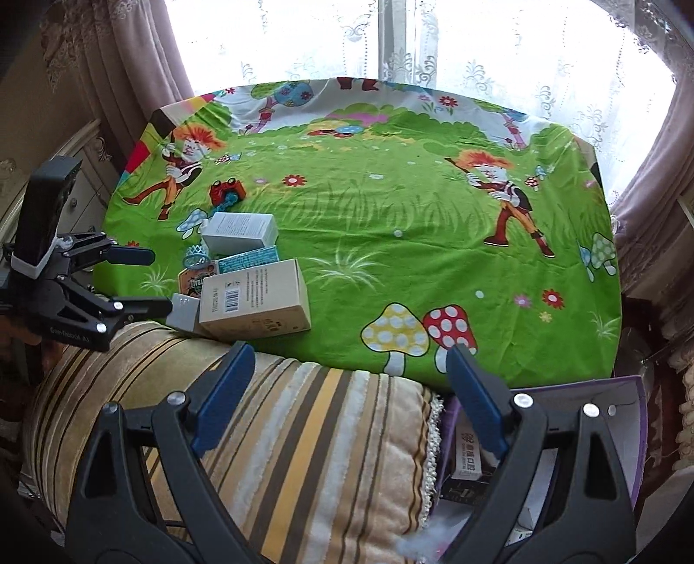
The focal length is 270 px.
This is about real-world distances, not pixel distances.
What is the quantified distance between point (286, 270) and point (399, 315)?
117 millimetres

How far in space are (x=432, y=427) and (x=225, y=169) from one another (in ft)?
1.65

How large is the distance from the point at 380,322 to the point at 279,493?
0.595 feet

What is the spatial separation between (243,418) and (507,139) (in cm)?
64.5

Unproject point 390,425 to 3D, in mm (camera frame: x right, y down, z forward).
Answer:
(27, 107, 160)

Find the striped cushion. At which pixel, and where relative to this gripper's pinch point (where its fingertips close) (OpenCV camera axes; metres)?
[278, 417], offset (-0.048, 0.058, 0.019)

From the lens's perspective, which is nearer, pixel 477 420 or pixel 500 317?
pixel 477 420

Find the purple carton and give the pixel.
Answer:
(624, 390)

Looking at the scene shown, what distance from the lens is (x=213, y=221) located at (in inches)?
11.59

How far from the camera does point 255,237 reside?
0.28 metres

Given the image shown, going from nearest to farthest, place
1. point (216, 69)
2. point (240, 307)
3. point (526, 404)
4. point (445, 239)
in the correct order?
point (526, 404)
point (240, 307)
point (445, 239)
point (216, 69)

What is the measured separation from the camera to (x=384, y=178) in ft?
1.28

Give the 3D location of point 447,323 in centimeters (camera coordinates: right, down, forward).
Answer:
(9.7, 5.4, 25.1)

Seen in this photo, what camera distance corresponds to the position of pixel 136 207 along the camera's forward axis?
0.35m

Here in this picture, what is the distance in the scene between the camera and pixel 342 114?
0.55 metres

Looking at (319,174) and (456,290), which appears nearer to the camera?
(456,290)

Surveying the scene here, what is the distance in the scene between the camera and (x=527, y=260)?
0.954ft

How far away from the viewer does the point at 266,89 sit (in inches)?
22.22

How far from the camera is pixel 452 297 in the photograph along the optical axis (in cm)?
26.7
